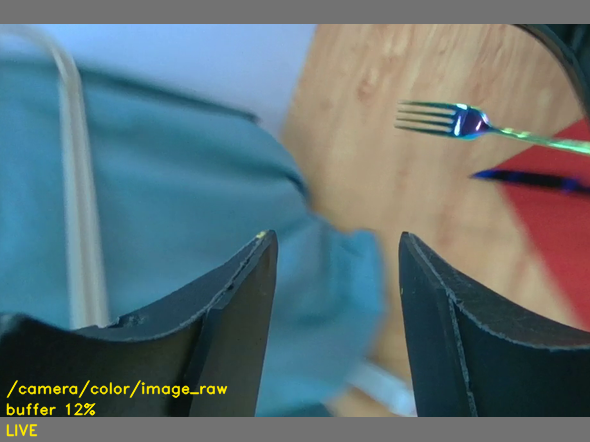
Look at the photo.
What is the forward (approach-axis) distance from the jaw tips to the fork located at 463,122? 14.0 centimetres
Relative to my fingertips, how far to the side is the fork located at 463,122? Right by 8.5 centimetres
